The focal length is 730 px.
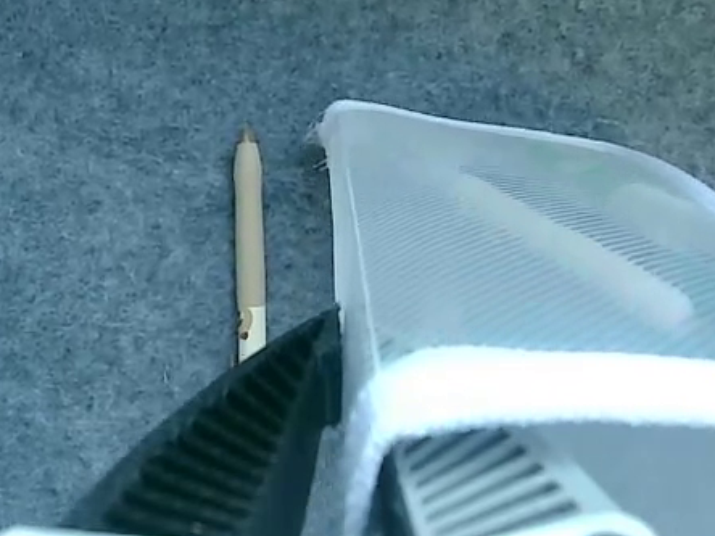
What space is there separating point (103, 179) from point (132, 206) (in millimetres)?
16

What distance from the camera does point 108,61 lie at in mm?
291

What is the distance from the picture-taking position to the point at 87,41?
29.1 cm

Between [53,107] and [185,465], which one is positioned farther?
[53,107]

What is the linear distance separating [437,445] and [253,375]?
0.033m

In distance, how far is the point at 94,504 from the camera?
88 millimetres

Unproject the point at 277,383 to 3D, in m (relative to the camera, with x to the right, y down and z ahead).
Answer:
(-0.013, 0.018, 0.117)

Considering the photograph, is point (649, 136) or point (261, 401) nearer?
point (261, 401)

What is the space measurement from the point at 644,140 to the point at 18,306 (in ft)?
0.847

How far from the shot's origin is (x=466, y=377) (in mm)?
101

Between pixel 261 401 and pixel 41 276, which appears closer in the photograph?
pixel 261 401

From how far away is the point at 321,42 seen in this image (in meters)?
0.291

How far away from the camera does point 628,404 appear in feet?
0.334

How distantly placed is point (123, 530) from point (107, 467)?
0.730 feet

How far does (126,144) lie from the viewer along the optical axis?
291 mm

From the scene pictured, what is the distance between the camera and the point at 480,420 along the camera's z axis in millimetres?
99

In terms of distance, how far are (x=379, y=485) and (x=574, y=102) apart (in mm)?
228

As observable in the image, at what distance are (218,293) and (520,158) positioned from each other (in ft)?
0.422

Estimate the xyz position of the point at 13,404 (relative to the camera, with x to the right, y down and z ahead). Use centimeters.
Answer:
(-13.3, 5.3, 29.0)

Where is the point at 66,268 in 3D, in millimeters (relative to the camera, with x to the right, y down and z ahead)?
(-115, 0, 290)

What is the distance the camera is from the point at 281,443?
0.103 m
